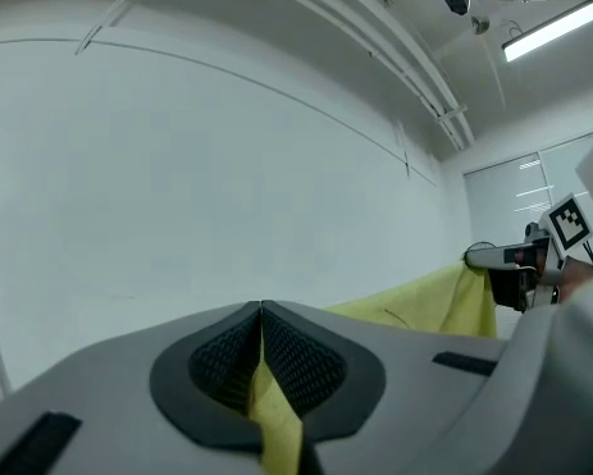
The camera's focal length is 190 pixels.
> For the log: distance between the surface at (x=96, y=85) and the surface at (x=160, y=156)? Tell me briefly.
~0.459 m
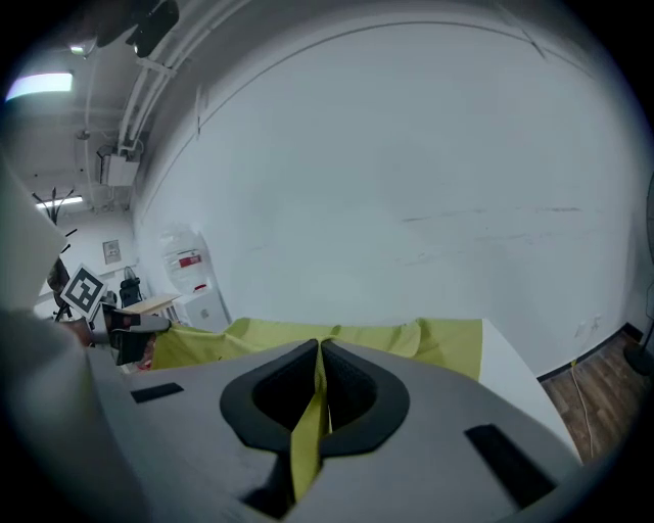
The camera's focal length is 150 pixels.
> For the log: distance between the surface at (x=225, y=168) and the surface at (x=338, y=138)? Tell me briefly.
~0.698 m
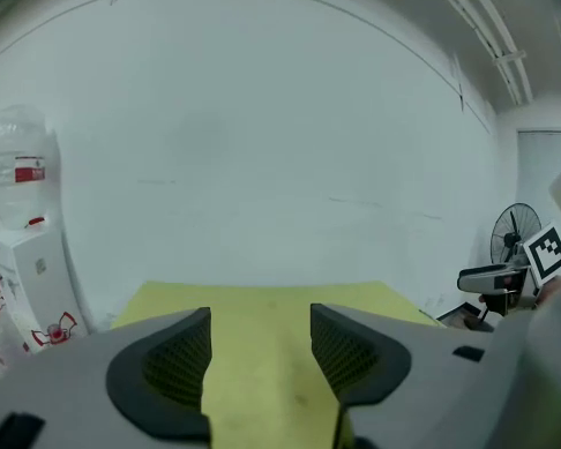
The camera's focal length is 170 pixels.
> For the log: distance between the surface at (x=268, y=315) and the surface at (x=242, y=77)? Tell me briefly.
~0.821 m
